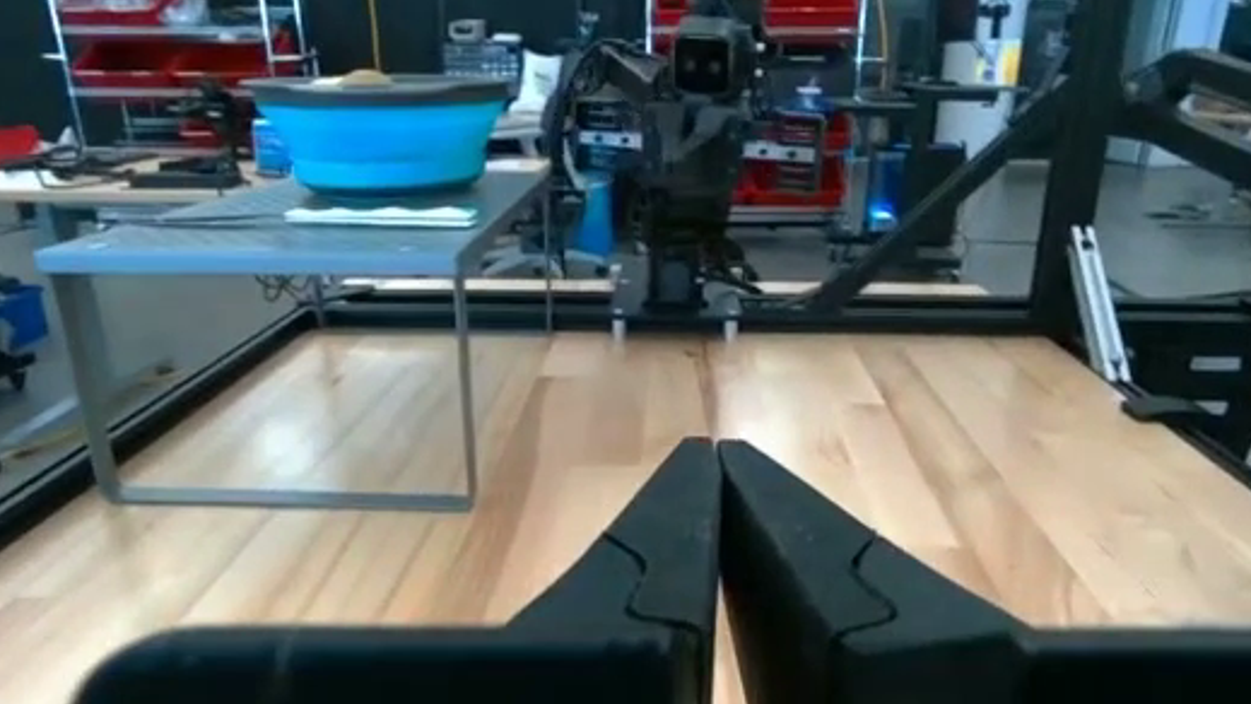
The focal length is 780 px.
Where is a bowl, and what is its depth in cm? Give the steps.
Pixel: (386, 141)
Opposite edges: (282, 141), (489, 135)
Apparent size = √((489 − 282)² + (141 − 135)²) = 207 px
True size ≈ 14.3 cm
Depth = focal length × true size ÷ apparent size = 780 × 14.3 ÷ 207 = 53.9 cm
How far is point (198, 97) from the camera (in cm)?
243.3
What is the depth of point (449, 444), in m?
0.539
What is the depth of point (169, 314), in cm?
320.4
